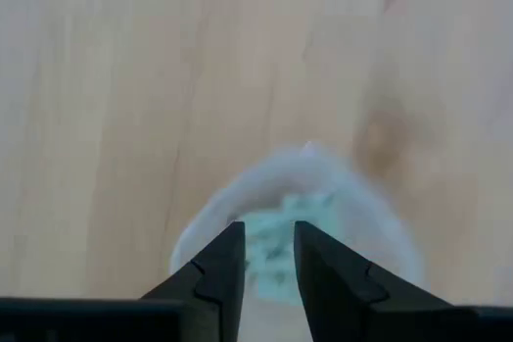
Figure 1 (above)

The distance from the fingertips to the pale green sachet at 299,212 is 2.6 in.
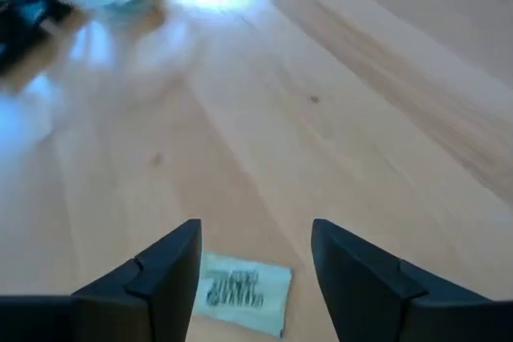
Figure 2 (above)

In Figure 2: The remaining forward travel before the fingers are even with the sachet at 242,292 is 1.9 in.
